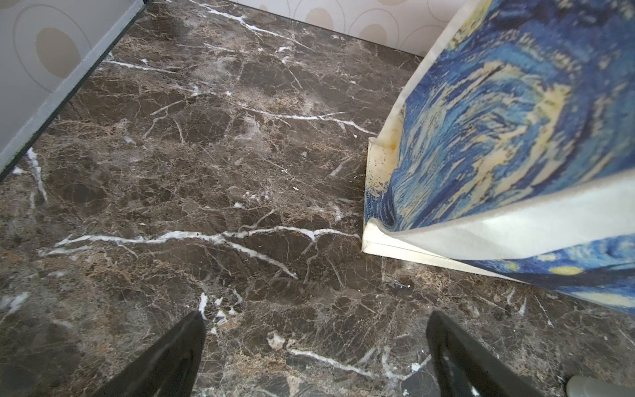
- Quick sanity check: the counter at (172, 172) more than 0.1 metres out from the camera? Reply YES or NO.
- YES
